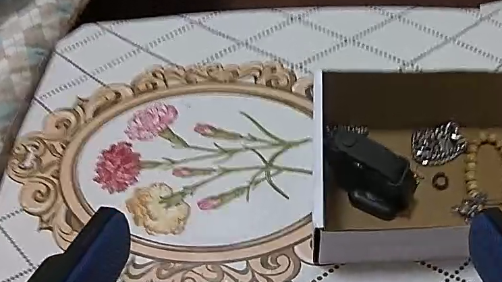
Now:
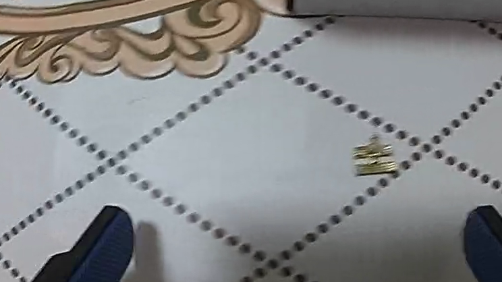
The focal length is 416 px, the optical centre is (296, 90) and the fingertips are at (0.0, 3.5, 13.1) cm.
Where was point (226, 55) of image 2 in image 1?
out of view
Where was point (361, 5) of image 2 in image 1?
[353, 261]
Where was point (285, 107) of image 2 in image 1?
out of view
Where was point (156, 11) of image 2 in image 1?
[242, 257]
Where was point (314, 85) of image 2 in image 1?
out of view
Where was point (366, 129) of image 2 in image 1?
out of view
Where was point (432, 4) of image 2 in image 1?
[391, 259]
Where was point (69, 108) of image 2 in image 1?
out of view
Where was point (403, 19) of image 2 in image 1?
[377, 263]
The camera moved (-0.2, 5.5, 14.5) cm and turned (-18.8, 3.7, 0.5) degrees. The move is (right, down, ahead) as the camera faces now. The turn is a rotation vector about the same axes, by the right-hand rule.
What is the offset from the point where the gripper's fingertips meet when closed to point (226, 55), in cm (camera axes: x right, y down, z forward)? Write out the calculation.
In image 1: out of view, so can't triangulate
Depth ≈ 14.5 cm
Right of the camera = (x − centre x) × depth / focal length = (226 − 296) × 14.5 / 416 = -2.4 cm
Down from the camera = (y − centre y) × depth / focal length = (55 − 90) × 14.5 / 416 = -1.2 cm
Offset = (right, down, depth) − fingertips = (-2.4, -1.2, 14.5) − (0.0, 3.5, 13.1) = (-2.4, -4.7, 1.4) cm
Is that point where the fingertips would close? no
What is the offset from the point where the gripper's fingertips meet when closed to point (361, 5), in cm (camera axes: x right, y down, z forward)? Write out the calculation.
In image 1: (353, 261)
Lens distortion: too large to triangulate
Depth ≈ 14.4 cm
Right of the camera = (x − centre x) × depth / focal length = (361 − 296) × 14.4 / 416 = 2.2 cm
Down from the camera = (y − centre y) × depth / focal length = (5 − 90) × 14.4 / 416 = -2.9 cm
Offset = (right, down, depth) − fingertips = (2.2, -2.9, 14.4) − (0.0, 3.5, 13.1) = (2.2, -6.4, 1.3) cm
Is that point where the fingertips would close? no
